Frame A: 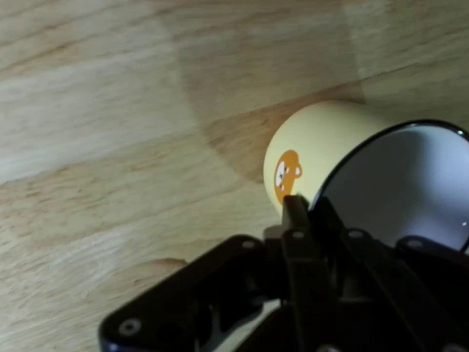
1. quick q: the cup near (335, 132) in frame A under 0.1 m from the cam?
nope
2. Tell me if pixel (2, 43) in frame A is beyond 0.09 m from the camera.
yep
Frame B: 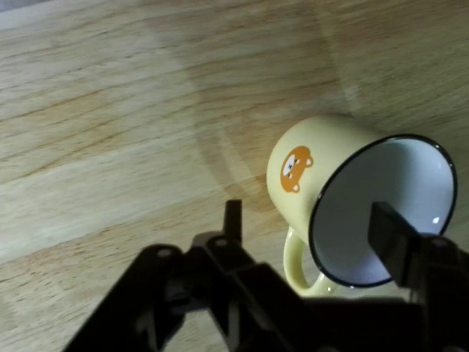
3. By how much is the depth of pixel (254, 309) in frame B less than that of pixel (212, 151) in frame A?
0.139 m
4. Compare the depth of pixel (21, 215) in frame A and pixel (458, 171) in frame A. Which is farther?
pixel (21, 215) in frame A
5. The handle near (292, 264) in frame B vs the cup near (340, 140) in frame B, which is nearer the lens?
the cup
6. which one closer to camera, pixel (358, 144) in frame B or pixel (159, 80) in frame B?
pixel (358, 144) in frame B
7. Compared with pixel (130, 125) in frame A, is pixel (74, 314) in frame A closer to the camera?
nope
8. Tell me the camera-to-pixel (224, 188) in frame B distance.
0.264 m
